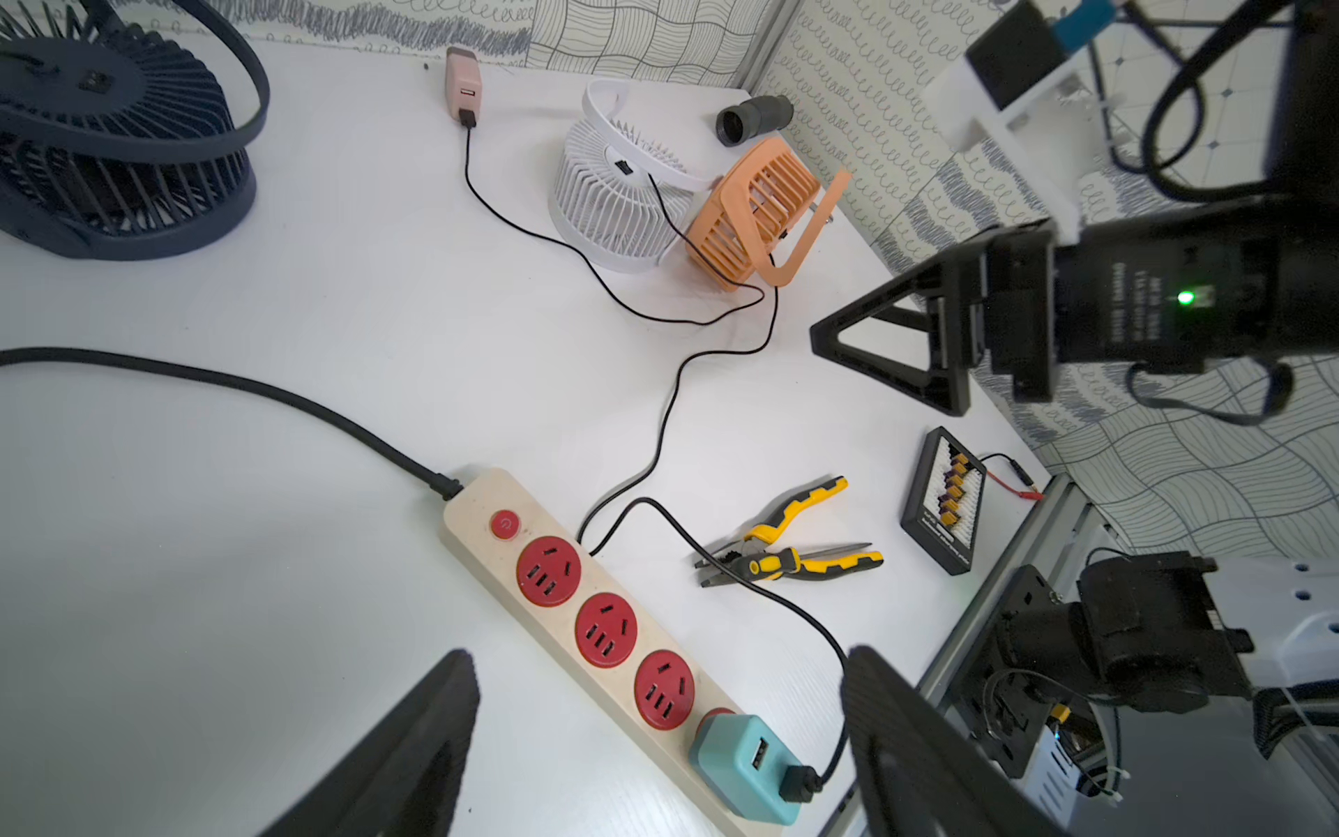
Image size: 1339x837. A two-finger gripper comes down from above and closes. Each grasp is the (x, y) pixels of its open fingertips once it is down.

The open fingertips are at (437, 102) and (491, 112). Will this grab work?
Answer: Yes

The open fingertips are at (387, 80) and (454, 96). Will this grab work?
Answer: No

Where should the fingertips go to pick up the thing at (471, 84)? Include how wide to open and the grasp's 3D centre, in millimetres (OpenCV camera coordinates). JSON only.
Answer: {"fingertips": [[435, 90], [487, 102]], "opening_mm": 48, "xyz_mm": [-196, -288, 463]}

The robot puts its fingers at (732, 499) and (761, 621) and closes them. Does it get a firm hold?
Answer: Yes

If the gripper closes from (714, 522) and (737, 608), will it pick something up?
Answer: No

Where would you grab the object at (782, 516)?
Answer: [[754, 517], [789, 585]]

